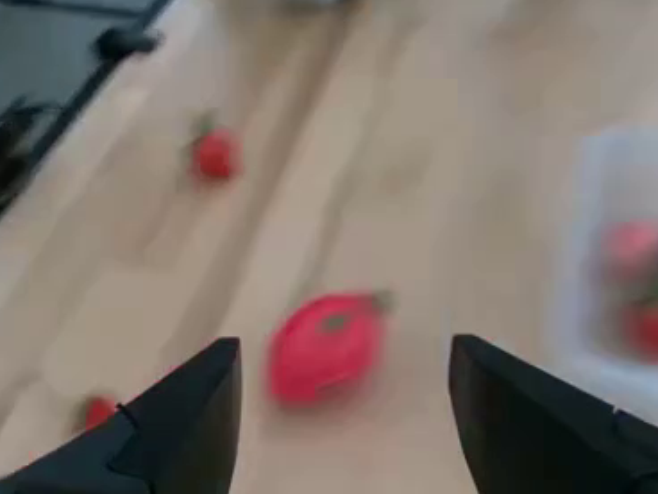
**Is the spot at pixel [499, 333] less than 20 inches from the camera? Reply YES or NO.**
YES

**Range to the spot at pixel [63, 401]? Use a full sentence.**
From where the picture was taken, the spot at pixel [63, 401] is about 12.0 inches away.

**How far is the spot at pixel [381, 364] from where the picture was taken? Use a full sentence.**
The spot at pixel [381, 364] lies at roughly 12.6 inches from the camera.

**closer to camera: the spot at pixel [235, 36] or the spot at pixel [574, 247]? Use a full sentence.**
Between the spot at pixel [235, 36] and the spot at pixel [574, 247], the lens is nearest to the spot at pixel [574, 247].

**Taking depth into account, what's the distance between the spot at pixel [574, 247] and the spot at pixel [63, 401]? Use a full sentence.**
Going straight from the spot at pixel [574, 247] to the spot at pixel [63, 401] covers 12.4 inches.

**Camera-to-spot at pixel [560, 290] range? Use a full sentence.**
The depth of the spot at pixel [560, 290] is 13.7 inches.

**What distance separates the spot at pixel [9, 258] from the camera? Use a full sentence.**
The spot at pixel [9, 258] appears at a camera distance of 14.5 inches.

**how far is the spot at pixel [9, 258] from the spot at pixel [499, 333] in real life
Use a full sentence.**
The spot at pixel [499, 333] and the spot at pixel [9, 258] are 12.2 inches apart.

